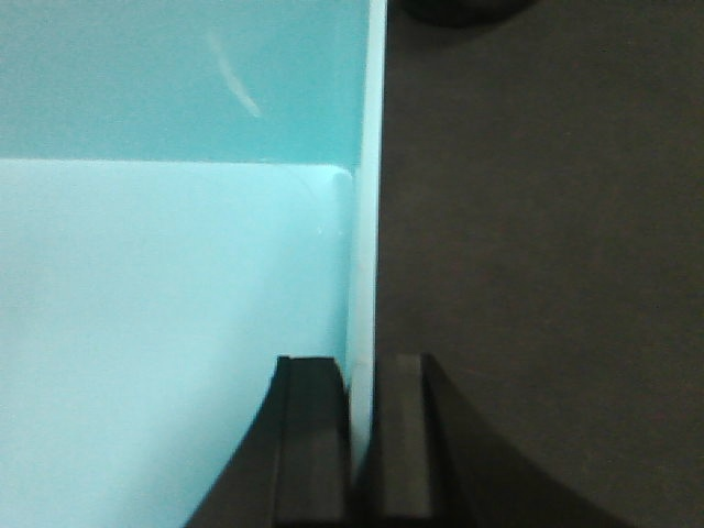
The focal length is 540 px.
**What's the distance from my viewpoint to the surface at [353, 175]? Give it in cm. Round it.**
25 cm

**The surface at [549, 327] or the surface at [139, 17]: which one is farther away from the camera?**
The surface at [549, 327]

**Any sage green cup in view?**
Nope

